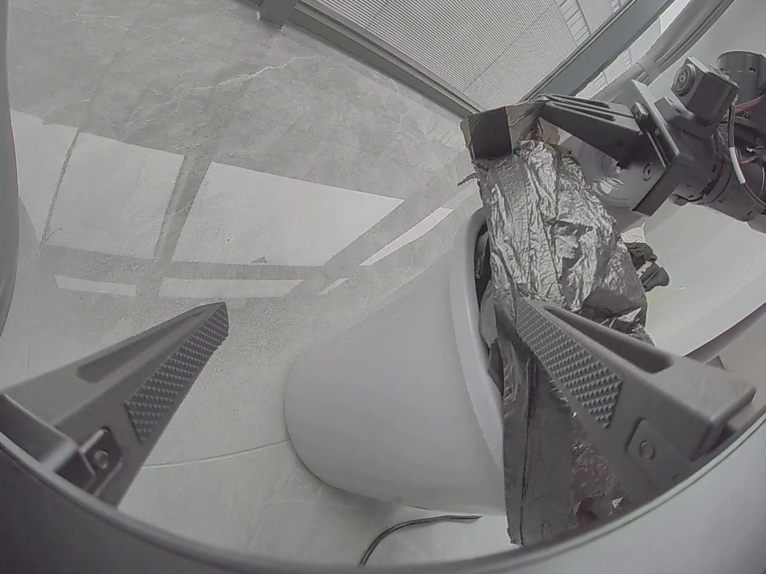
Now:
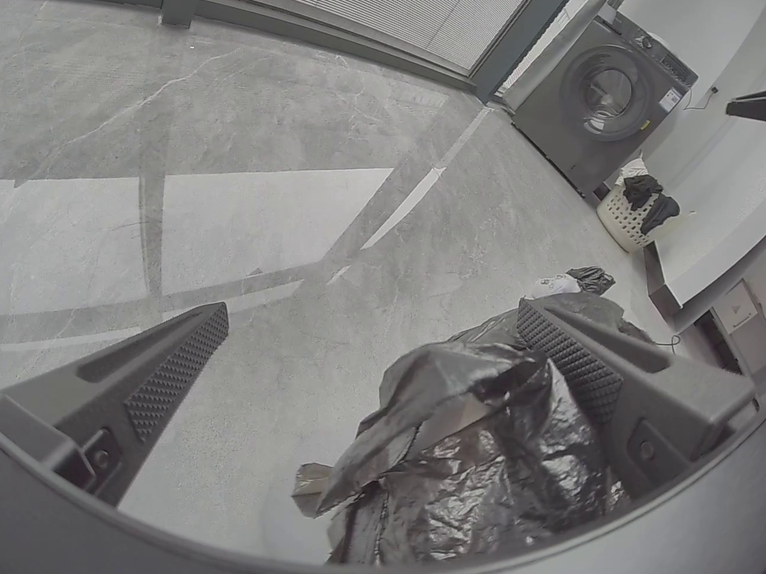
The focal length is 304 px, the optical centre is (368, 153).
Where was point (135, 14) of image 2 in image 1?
[239, 5]
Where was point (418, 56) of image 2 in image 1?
[457, 94]
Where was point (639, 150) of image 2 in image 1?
[642, 221]
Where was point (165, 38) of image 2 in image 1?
[259, 32]
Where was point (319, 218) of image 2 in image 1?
[364, 194]
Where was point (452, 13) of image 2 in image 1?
[495, 62]
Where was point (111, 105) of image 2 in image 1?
[224, 72]
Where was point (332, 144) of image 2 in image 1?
[379, 146]
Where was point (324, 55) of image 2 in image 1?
[380, 76]
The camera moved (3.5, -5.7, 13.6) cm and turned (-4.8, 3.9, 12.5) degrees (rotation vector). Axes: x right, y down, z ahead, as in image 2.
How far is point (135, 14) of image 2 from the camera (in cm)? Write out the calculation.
Match in image 1: (239, 5)
Lens distortion: too large to triangulate
Depth ≈ 52.1 cm
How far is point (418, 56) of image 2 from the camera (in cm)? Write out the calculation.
Match in image 1: (457, 94)
Lens distortion: small
Corrected for the turn = (457, 94) rotated by (4.8, -3.9, -12.5) degrees = (419, 53)
Shift in y = 53 - 56 = -3 px, too small to triangulate
Depth ≈ 128.2 cm
